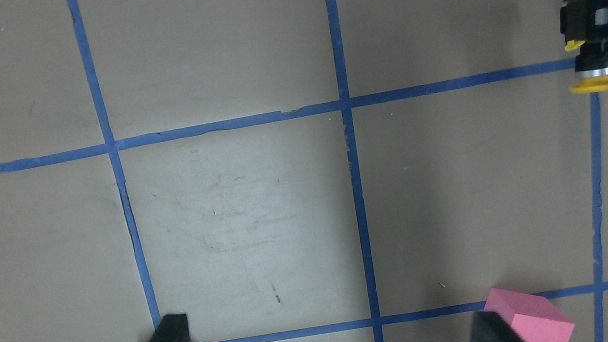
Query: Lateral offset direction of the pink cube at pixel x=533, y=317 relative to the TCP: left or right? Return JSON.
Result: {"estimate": "right"}
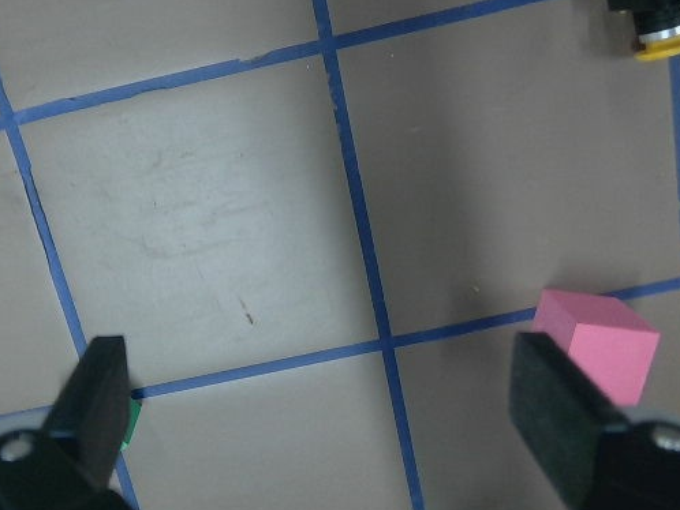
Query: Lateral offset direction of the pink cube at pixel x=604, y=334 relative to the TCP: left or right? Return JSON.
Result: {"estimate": "right"}
